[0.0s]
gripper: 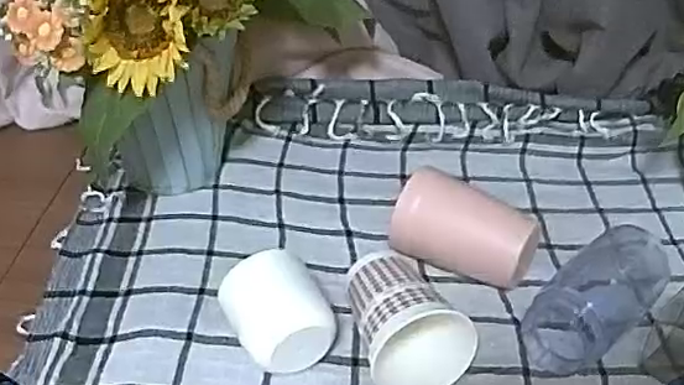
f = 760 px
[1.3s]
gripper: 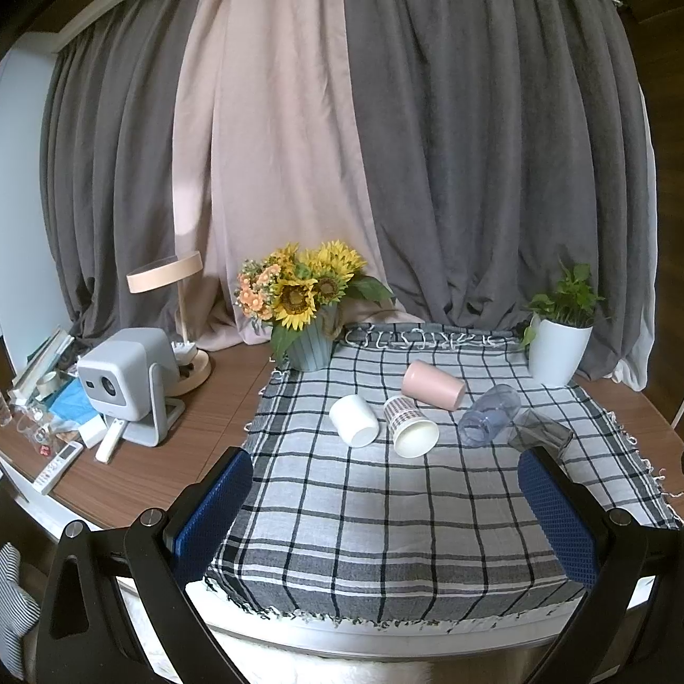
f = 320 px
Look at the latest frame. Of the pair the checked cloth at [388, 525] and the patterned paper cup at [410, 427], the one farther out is the patterned paper cup.
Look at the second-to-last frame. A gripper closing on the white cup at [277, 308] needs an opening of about 6.7cm.
